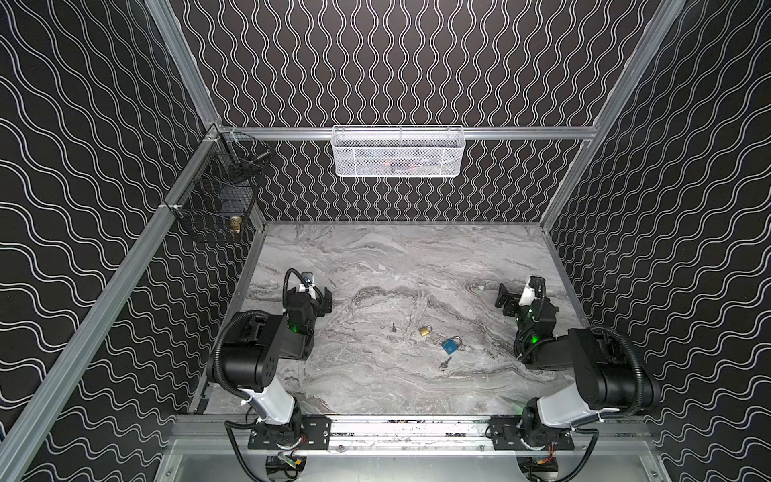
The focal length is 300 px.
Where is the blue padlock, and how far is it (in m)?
(451, 345), 0.899 m
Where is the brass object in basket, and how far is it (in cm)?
(235, 219), 82.6 cm
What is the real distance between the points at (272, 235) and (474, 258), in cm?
78.4
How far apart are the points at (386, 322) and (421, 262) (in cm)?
26.9
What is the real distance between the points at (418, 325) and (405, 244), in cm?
33.8
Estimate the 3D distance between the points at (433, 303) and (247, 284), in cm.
65.3
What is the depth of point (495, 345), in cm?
90.6
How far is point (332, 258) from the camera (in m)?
1.109
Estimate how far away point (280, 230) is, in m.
1.205
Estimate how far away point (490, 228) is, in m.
1.209
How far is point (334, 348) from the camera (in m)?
0.900
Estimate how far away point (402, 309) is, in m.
0.983
